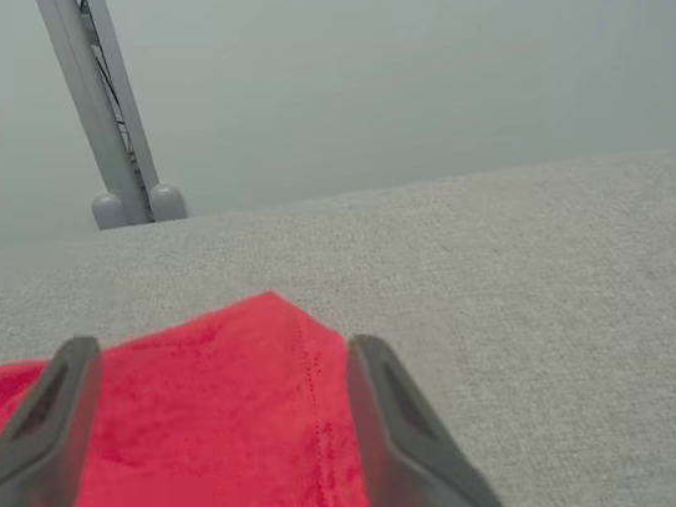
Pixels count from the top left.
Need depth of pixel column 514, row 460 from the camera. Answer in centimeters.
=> Roughly 21.9 cm from the viewpoint.
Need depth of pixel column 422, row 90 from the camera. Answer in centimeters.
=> Roughly 66.7 cm from the viewpoint.
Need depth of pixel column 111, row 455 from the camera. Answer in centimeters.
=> Roughly 21.2 cm from the viewpoint.
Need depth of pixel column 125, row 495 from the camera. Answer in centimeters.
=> Roughly 19.9 cm from the viewpoint.
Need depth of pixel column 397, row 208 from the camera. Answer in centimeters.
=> Roughly 37.9 cm from the viewpoint.
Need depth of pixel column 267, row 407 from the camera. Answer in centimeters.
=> Roughly 22.5 cm from the viewpoint.
